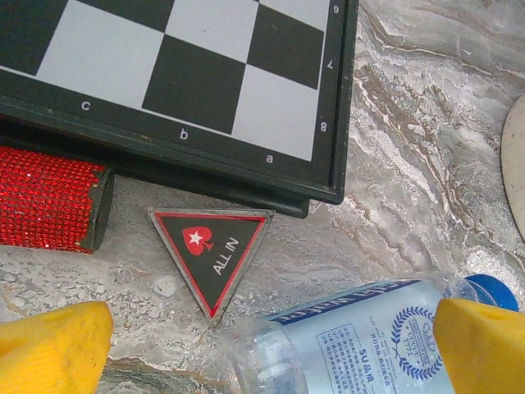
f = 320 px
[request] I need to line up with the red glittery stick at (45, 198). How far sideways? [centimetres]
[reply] That's 8.3cm to the left.
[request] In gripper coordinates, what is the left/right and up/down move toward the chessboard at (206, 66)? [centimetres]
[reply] It's 3.0cm to the left and 6.2cm up.
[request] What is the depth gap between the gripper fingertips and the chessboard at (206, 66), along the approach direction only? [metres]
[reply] Still 0.092m.
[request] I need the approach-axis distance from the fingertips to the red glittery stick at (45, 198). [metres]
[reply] About 0.037m along the axis.
